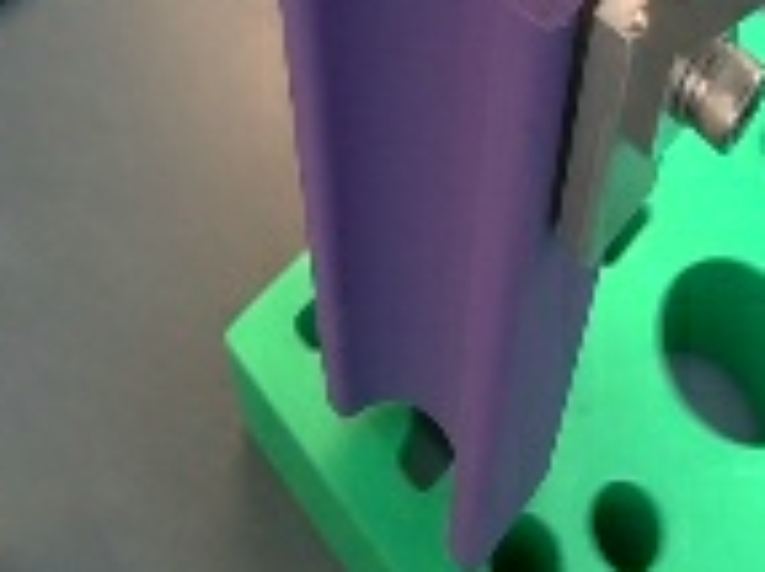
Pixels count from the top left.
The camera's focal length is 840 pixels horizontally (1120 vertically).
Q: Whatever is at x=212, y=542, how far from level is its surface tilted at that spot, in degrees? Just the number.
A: 0
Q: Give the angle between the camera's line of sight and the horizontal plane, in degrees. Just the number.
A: 59
